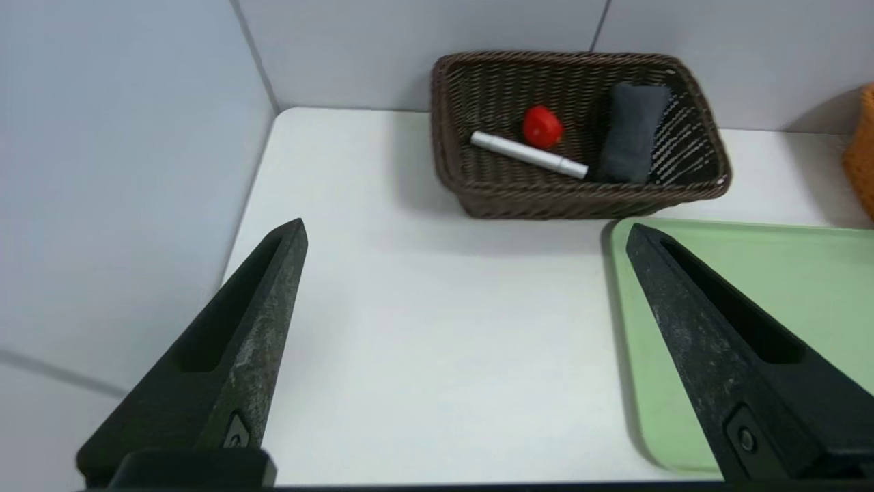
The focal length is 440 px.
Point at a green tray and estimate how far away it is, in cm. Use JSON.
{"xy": [799, 268], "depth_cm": 48.7}
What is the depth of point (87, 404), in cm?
30.4
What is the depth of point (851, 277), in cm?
48.1
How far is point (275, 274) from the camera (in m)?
0.10
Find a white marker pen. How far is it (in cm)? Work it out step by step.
Location: (496, 144)
Edges: (472, 136), (586, 173)
Size in pixels = √((586 − 472)² + (173 − 136)²) = 120 px
True size ≈ 14.5 cm
Depth = focal length × true size ÷ size in pixels = 440 × 14.5 ÷ 120 = 53.2 cm
